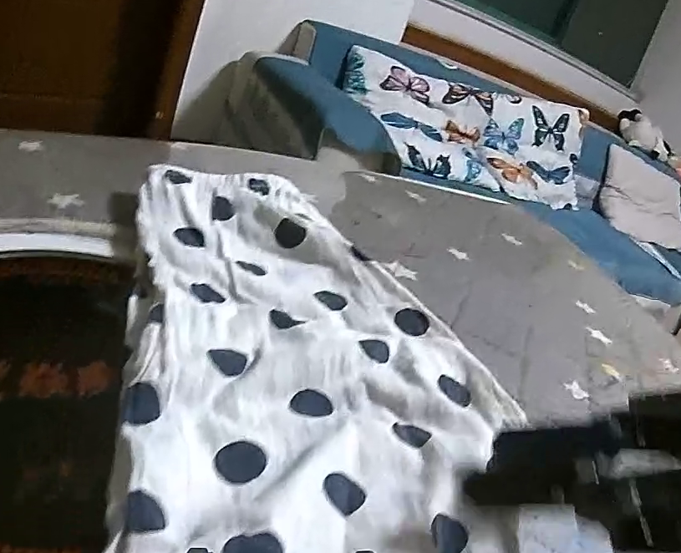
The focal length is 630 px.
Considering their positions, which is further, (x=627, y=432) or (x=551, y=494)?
(x=627, y=432)

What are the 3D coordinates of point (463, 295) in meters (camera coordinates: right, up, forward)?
(0.093, -0.012, 0.469)

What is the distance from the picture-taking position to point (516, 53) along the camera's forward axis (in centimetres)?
300.5

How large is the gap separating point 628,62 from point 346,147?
10.302 feet

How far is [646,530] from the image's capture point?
0.150m

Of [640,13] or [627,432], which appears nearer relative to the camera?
[627,432]

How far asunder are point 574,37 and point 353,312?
372.7 centimetres

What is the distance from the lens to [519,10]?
322.5 centimetres

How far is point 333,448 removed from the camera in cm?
24.6

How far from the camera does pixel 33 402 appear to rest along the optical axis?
237 millimetres

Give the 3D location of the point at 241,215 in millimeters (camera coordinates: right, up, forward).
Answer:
(-64, 41, 406)

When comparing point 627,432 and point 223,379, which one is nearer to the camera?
point 627,432

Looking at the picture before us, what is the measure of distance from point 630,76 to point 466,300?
401.5 centimetres

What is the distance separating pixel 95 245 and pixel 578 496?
0.991 feet

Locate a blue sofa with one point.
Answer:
(596, 244)

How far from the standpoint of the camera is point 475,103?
91.02 inches

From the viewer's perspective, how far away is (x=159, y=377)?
0.255 meters

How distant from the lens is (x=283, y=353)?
29.9 cm
